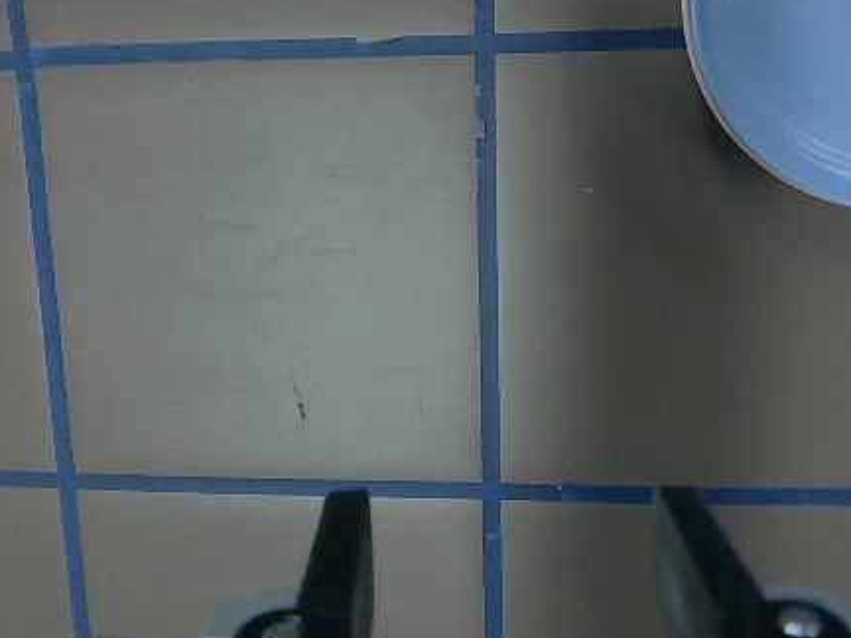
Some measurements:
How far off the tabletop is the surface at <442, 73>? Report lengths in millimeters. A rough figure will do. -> 0 mm
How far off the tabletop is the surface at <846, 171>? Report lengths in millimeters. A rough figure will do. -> 16 mm
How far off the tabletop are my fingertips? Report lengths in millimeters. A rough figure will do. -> 311 mm
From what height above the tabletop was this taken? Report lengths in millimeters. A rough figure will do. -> 458 mm
